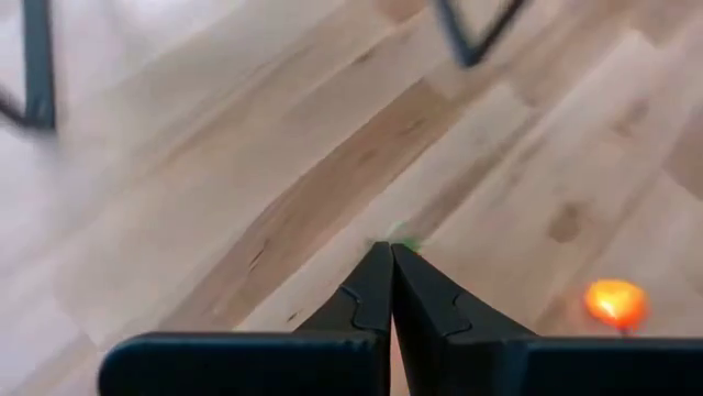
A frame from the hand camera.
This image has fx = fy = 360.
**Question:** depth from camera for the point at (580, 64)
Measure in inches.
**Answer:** 11.9 in.

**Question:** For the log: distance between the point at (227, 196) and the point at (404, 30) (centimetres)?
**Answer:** 18.9 cm.

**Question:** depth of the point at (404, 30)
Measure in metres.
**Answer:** 0.284 m.

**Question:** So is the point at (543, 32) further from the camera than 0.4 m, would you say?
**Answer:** No.

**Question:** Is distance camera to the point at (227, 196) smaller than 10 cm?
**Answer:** No.

